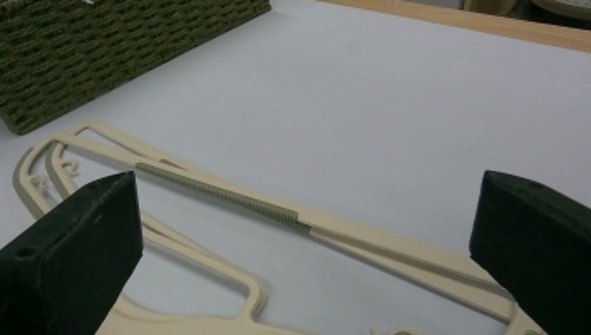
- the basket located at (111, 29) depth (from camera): 0.384m
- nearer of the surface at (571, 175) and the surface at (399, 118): the surface at (571, 175)
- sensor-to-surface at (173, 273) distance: 0.228m
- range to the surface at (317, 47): 0.430m
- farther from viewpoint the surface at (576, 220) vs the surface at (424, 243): the surface at (424, 243)
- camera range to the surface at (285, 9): 0.533m
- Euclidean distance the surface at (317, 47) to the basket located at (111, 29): 0.233m
